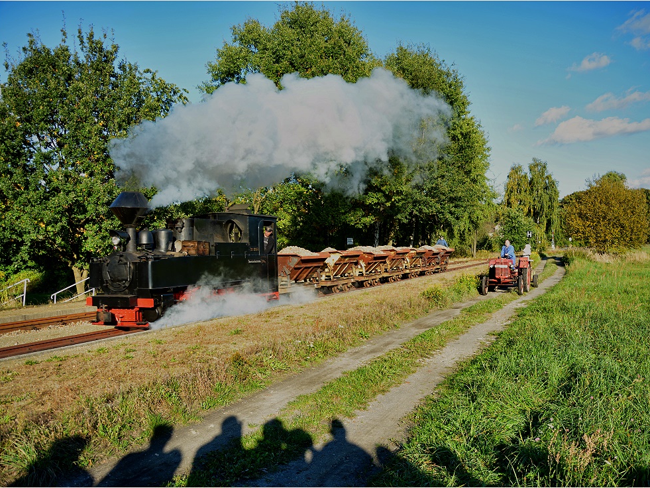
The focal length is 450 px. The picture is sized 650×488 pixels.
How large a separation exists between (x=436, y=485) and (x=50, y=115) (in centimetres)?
1839

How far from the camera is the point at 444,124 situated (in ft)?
111

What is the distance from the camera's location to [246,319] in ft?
41.4

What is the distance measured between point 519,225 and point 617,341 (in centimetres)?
4128

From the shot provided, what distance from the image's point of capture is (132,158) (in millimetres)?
14810

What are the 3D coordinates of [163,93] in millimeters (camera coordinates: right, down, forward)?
(-6711, -6256, 18593)

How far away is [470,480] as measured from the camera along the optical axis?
4306 millimetres

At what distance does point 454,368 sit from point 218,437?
15.3 feet

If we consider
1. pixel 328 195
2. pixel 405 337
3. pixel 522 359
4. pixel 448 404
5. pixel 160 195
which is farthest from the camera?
pixel 328 195

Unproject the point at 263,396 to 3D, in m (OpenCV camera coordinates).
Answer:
(-0.97, 2.40, 7.02)

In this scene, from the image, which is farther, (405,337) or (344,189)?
(344,189)

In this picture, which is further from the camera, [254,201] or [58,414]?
[254,201]

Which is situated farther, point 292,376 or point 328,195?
point 328,195

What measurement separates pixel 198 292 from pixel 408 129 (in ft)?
64.3

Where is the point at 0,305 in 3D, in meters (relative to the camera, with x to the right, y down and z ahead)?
(-11.78, 2.25, 16.21)

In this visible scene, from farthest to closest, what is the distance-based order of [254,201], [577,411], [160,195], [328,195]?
[328,195], [254,201], [160,195], [577,411]

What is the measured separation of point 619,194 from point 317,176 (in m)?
21.5

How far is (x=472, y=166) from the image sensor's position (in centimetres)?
3523

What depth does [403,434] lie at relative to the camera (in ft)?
18.4

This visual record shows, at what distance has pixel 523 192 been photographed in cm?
5545

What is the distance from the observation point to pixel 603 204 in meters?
30.7

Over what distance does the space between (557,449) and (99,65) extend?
1991cm

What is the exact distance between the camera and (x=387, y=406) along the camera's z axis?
21.5 feet
